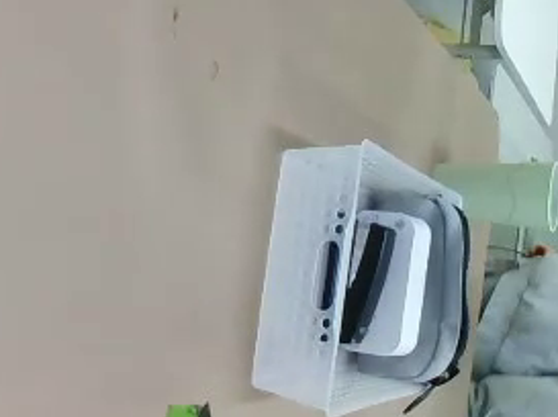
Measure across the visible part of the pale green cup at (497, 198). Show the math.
Actual size ≈ 7.3 cm
Edge pixels: (497, 164), (497, 221)
Size in the image = 221 - 164 = 57 px
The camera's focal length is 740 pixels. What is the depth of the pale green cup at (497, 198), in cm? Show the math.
Depth = focal length × actual size / size in the image = 740 × 7.3 / 57 = 94.8 cm
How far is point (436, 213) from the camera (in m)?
0.733
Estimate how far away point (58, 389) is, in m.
0.380
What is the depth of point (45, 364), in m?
0.372
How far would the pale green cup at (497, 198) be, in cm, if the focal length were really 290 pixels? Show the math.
Depth = focal length × actual size / size in the image = 290 × 7.3 / 57 = 37.1 cm
